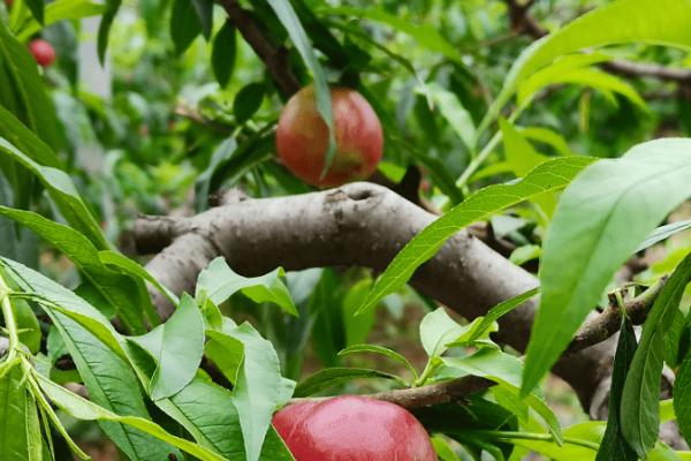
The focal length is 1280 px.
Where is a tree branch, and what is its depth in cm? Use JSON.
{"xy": [365, 246], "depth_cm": 76.5}
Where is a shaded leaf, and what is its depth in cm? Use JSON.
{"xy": [339, 378], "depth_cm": 59.4}
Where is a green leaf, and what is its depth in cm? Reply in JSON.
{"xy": [471, 214], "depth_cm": 49.6}
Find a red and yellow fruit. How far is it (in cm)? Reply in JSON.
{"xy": [314, 137], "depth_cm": 84.4}
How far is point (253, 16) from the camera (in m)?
0.902
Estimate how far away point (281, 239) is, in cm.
77.7
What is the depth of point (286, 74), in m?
0.914
